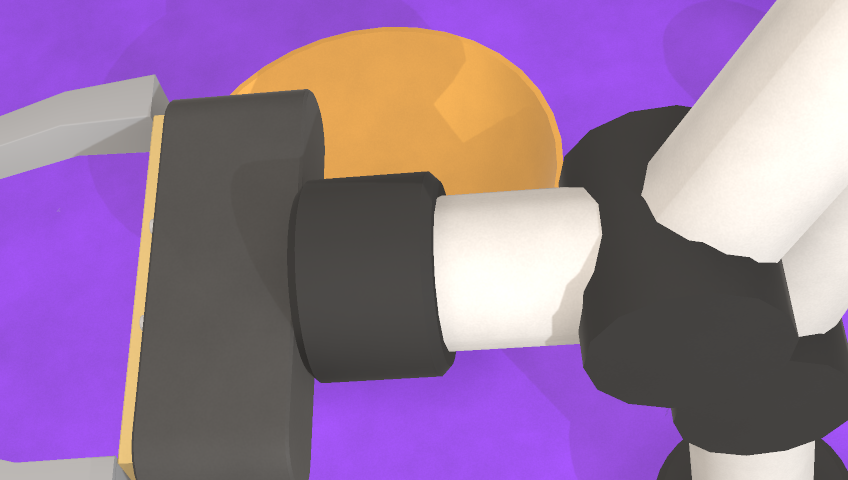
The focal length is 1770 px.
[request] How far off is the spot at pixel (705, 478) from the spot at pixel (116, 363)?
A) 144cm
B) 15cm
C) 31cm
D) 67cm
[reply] C
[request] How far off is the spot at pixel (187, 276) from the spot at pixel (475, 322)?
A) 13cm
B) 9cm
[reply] B
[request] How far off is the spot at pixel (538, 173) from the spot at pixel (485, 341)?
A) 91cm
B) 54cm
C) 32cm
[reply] C
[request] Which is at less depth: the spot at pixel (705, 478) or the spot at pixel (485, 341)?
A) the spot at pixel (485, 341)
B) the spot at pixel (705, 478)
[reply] A
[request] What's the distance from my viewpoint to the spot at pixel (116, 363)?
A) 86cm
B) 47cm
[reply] A
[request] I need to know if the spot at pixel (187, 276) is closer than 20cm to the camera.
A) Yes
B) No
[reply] B
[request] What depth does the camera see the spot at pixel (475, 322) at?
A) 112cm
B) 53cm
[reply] B
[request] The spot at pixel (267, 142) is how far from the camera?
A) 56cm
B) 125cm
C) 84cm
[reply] A
